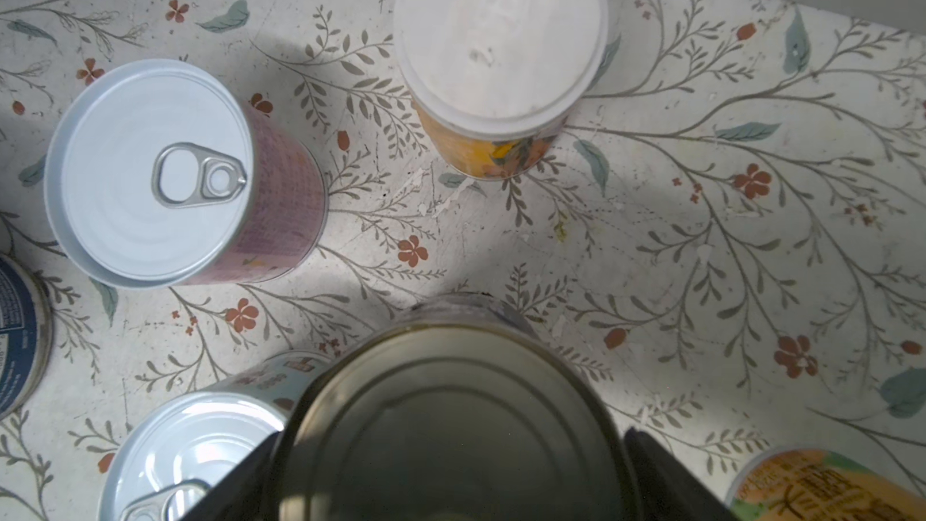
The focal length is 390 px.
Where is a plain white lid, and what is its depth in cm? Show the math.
Pixel: (498, 22)
Opposite edges: (395, 32), (606, 17)
Span in the image = sqrt((606 - 395)**2 + (32 - 17)**2) = 212 px
Physical span ~ 6.4 cm
Distance = focal length * physical span / span in the image = 390 * 6.4 / 212 = 11.8 cm
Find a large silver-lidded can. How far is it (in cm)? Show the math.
Pixel: (449, 464)
Opposite edges: (278, 444), (621, 444)
Span in the image = 621 - 278 = 343 px
Physical span ~ 6.5 cm
Distance = focal length * physical span / span in the image = 390 * 6.5 / 343 = 7.4 cm
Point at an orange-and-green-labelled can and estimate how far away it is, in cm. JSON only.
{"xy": [825, 512], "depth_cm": 13.5}
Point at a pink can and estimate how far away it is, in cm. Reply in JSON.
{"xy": [150, 177], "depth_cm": 13.3}
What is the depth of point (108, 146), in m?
0.135
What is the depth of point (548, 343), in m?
0.180
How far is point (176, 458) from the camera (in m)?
0.125
